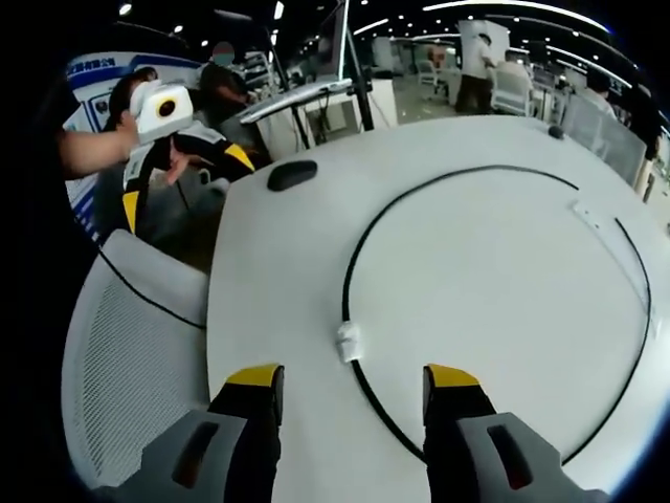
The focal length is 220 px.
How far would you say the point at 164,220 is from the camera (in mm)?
528

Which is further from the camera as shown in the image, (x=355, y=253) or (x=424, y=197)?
(x=424, y=197)

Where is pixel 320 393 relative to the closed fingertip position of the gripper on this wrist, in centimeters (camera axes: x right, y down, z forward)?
(-2.4, 5.0, 3.8)

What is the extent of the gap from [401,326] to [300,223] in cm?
19.9

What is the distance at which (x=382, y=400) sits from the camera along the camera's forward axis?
5.95 inches

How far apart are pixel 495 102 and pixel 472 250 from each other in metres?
2.87

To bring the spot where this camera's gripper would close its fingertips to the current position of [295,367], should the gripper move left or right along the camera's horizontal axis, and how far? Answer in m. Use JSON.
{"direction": "left", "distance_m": 0.049}

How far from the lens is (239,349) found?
20.2 centimetres

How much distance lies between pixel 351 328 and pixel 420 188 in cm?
23.5

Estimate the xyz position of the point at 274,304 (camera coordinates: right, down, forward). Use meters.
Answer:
(-0.076, 0.047, 0.230)

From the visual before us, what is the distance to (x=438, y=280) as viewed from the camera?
210 mm

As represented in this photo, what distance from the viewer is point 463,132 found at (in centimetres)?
43.7

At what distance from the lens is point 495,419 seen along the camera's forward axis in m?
0.04

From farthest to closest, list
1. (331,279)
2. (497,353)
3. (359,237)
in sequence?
1. (359,237)
2. (331,279)
3. (497,353)

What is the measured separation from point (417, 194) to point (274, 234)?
0.21 m

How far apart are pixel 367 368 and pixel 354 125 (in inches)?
86.00

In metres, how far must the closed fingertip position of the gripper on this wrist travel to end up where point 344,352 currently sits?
0.06

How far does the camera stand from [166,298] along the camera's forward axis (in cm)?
21.8

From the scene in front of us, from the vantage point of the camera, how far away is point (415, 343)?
0.580ft

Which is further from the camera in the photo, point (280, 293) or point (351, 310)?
point (280, 293)

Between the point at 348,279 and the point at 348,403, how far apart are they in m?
0.12

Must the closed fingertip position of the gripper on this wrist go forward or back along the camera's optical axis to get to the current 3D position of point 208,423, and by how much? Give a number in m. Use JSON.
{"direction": "back", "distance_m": 0.078}

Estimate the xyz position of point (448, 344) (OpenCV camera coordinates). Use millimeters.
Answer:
(90, 72, 168)

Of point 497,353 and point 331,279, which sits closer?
point 497,353

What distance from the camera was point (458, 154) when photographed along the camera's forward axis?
36.3cm

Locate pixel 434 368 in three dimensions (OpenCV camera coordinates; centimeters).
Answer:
(4.2, 5.0, 8.8)

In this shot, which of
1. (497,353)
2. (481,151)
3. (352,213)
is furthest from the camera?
(481,151)
